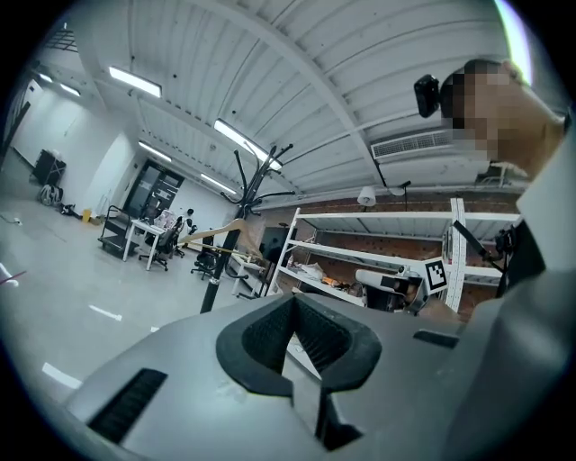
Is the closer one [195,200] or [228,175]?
[228,175]

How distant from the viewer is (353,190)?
228.3cm

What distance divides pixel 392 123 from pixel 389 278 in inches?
74.09

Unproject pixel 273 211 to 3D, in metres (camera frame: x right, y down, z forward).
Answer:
(-0.515, -0.579, 4.295)

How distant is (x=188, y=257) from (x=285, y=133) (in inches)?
175.59

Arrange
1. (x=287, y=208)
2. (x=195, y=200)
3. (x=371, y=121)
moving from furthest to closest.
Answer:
(x=195, y=200) → (x=287, y=208) → (x=371, y=121)

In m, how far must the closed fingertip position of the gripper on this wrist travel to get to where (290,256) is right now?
2.047

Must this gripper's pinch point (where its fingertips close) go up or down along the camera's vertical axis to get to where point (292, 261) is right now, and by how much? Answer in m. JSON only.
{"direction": "down", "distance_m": 0.436}

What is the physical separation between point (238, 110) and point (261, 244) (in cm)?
262.8

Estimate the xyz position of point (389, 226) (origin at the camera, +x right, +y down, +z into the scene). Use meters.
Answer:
(1.152, -0.032, 1.366)

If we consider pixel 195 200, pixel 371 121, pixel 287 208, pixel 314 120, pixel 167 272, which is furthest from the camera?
pixel 195 200

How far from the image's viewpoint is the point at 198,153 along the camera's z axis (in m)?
3.116

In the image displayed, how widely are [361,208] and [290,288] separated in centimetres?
194.5

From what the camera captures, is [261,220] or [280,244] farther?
[261,220]

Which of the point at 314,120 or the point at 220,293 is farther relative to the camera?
the point at 220,293

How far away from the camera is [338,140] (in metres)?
1.674

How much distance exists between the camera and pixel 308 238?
265.1cm

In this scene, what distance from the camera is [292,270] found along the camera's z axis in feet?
5.911

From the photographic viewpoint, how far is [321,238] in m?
2.443

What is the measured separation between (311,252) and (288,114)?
2.222m

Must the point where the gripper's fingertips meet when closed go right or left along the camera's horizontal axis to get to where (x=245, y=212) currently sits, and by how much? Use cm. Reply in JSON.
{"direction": "left", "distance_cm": 21.9}

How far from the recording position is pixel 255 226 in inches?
188.28

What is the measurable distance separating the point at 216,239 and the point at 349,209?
199.85 inches

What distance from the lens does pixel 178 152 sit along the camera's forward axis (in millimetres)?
3174

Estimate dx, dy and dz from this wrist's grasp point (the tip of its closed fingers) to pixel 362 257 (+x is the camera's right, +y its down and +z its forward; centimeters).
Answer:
(69.7, 22.5, 110.2)

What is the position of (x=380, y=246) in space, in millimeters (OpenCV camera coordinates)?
(1238, 232, 1649)

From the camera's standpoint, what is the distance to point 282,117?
158.5cm
